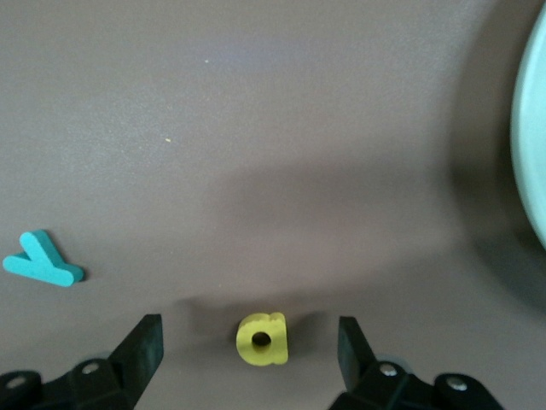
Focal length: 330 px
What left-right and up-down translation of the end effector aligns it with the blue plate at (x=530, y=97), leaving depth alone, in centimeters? 10.7 cm to the right and 10.5 cm up
